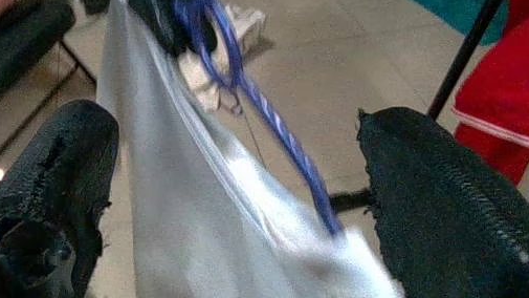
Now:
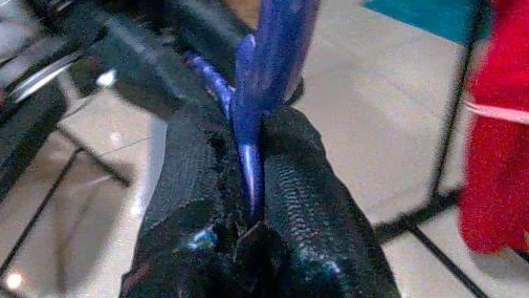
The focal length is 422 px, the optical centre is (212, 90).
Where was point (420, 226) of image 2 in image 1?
hidden
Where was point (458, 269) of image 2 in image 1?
hidden
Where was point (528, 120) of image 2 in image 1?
[496, 132]
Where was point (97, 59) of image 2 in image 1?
moved
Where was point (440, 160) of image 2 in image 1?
hidden
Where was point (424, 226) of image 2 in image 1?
hidden
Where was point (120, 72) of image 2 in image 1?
moved
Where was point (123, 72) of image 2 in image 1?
moved
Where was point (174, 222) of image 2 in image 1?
on the gripper
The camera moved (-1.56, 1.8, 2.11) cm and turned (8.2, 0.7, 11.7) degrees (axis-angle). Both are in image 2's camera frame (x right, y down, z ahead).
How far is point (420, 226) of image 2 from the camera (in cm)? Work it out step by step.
In image 1: hidden, so can't triangulate
Estimated depth ~ 93.3 cm
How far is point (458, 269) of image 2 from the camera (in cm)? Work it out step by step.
In image 1: hidden, so can't triangulate
Estimated depth ~ 85.5 cm
